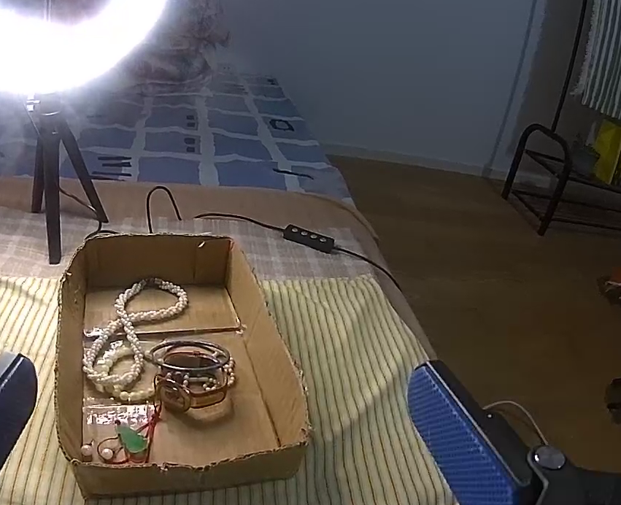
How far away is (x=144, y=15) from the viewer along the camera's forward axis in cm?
39.6

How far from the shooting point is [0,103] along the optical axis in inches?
36.14

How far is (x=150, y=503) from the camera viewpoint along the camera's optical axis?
27.5 centimetres

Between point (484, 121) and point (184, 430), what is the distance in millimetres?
2052

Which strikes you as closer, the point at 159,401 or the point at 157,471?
the point at 157,471

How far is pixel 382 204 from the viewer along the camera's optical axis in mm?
1610

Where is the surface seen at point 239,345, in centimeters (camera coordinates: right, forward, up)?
(-6.7, 42.5, -9.0)

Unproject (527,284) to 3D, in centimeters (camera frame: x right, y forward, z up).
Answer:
(72.1, 135.4, -11.0)

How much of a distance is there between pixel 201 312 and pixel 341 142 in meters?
1.581

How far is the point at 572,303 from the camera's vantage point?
1.305m

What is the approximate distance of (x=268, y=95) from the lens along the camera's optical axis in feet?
4.479

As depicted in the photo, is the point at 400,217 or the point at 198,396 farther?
the point at 400,217

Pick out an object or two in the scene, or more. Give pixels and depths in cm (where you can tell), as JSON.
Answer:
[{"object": "white bead necklace", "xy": [123, 314]}, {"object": "green pendant", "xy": [132, 441], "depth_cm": 30.0}, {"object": "cardboard tray", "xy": [282, 354], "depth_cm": 35.9}]

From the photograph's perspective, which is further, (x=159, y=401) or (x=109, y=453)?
(x=159, y=401)

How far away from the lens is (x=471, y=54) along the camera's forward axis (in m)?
1.789

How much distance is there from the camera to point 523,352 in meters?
1.064

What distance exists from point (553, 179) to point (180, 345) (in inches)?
93.37

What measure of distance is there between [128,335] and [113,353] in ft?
0.076
